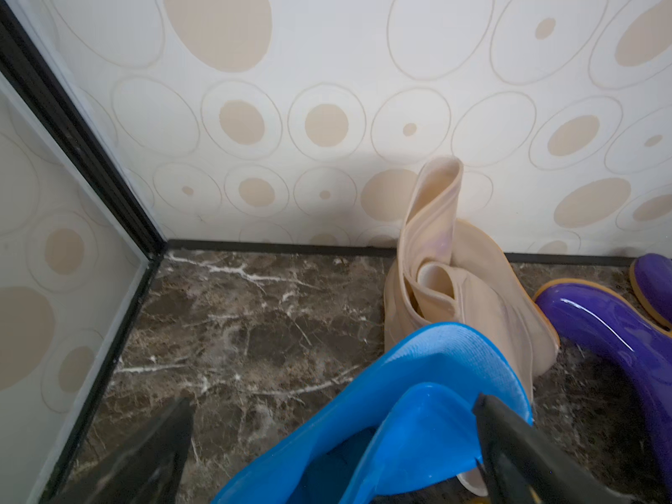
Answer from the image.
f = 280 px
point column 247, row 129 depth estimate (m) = 0.378
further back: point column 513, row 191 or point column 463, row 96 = point column 513, row 191
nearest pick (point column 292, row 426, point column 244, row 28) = point column 244, row 28
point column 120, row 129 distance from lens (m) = 0.377
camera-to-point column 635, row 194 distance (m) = 0.461
